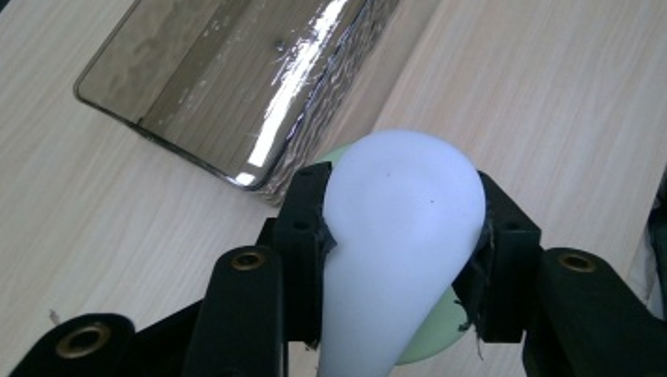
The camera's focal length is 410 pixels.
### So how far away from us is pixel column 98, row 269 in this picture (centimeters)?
34 cm

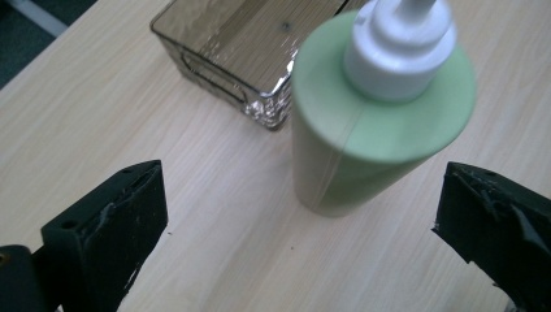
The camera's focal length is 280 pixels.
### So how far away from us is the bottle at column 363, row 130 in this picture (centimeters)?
11 cm

